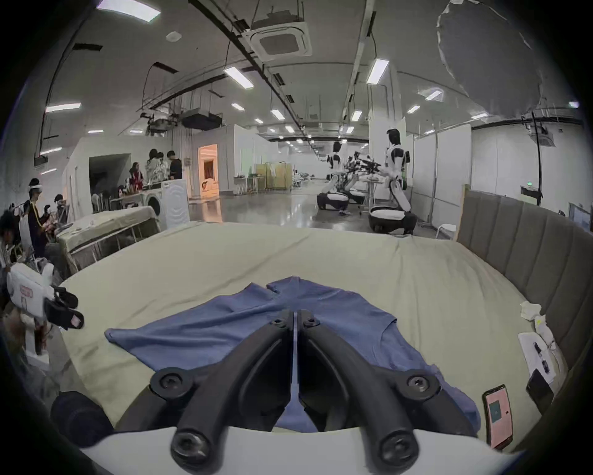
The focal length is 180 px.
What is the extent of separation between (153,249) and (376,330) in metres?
1.023

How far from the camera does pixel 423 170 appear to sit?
280.7 centimetres

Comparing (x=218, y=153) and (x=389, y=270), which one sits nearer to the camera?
(x=389, y=270)

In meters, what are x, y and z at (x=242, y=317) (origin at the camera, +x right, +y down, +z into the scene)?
(-0.122, 0.180, 0.361)

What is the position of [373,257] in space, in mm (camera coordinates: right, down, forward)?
(317, 79, 679)

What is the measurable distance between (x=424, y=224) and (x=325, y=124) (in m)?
6.939

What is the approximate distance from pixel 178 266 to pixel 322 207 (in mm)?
3458

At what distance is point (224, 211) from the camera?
4.220 meters

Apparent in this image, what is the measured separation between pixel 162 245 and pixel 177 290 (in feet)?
1.730

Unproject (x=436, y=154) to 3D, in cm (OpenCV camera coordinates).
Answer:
(251.3, -148.7, 224.3)

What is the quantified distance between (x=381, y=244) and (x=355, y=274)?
35.4 cm

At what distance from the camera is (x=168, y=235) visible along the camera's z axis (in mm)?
942

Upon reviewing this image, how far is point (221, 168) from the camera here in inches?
258.72

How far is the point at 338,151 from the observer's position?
11.309 ft

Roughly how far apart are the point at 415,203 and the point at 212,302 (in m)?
4.132

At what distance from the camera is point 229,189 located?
6.811 metres

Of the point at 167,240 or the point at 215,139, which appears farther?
the point at 215,139

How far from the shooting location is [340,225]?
2801mm

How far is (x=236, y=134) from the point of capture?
19.938ft

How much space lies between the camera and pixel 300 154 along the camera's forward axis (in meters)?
7.290

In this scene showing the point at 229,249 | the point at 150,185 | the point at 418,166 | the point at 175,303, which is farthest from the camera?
the point at 418,166

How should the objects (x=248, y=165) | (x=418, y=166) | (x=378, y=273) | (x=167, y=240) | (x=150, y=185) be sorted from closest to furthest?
(x=378, y=273)
(x=167, y=240)
(x=150, y=185)
(x=418, y=166)
(x=248, y=165)

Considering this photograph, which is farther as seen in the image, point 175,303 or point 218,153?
point 218,153
